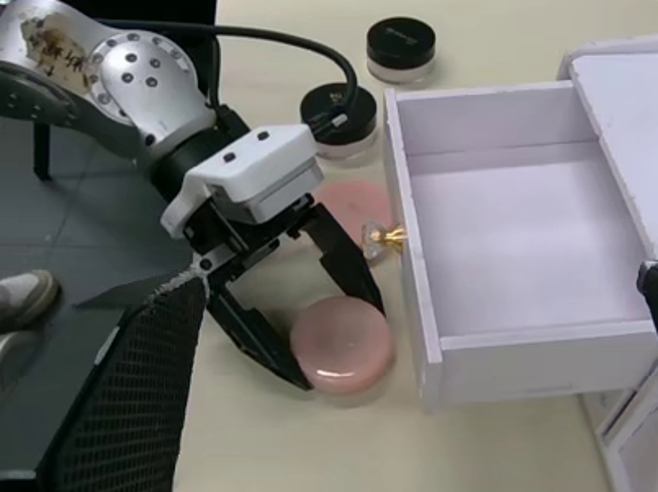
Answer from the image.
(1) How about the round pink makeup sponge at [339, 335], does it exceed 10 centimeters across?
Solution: No
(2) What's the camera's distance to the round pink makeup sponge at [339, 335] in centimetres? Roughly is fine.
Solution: Maybe 34 centimeters.
